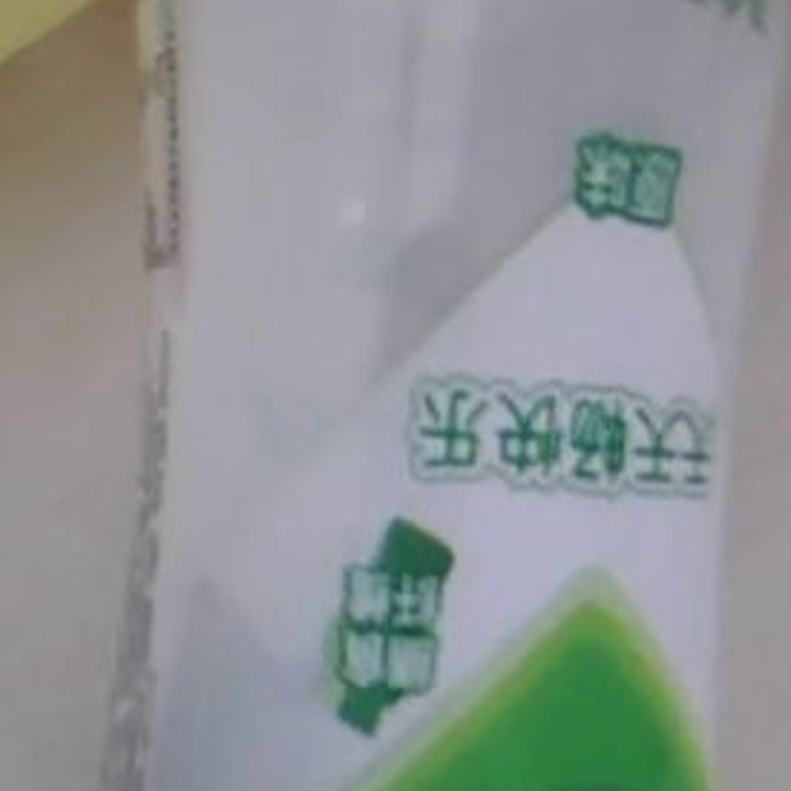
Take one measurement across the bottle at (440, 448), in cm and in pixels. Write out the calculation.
Physical size: about 5.1 cm
Endpoints: (149, 431), (720, 465)
Apparent size = sqrt((720 - 149)^2 + (465 - 431)^2) = 572 px
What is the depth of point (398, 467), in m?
0.113
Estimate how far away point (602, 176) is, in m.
0.118
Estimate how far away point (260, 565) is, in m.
0.115
